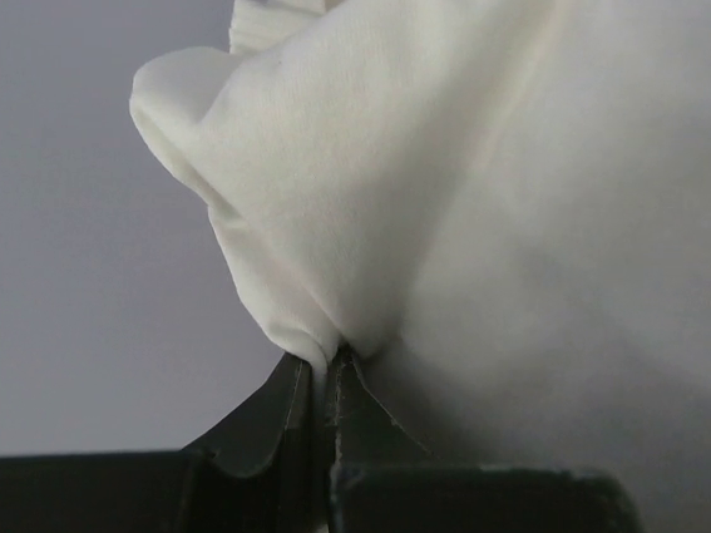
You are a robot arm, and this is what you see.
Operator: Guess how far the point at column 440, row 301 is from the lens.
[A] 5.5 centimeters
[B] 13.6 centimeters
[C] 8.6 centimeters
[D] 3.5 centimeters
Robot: B
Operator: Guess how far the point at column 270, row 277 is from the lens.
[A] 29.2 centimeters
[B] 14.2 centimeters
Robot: B
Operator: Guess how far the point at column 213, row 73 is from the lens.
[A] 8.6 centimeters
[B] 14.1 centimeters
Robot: B
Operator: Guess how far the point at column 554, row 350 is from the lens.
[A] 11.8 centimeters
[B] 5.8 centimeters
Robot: A
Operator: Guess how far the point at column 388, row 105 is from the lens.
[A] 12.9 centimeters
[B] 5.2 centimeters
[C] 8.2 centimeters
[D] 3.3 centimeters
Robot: A
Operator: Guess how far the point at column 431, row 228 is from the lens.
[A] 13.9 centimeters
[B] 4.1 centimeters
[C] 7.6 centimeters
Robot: A
